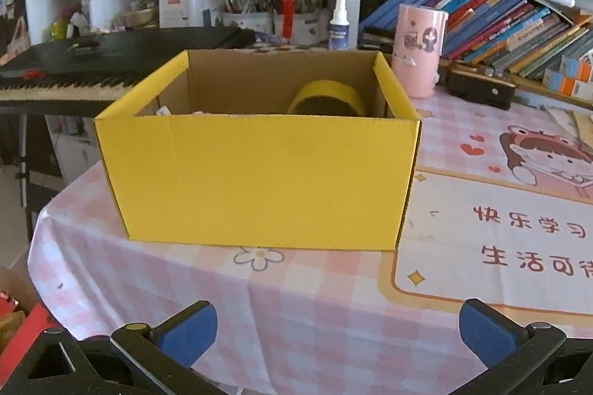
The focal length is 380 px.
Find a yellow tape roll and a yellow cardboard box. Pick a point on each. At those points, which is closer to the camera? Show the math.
Yellow tape roll: at (326, 100), depth ≈ 39.8 cm
Yellow cardboard box: at (258, 173), depth ≈ 26.5 cm
Depths: 26.5 < 39.8
Closer to the camera: yellow cardboard box
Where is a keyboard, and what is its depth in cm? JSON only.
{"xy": [87, 73], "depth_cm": 67.1}
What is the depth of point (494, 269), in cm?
30.8
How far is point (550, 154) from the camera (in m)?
0.517
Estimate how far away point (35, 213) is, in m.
1.022
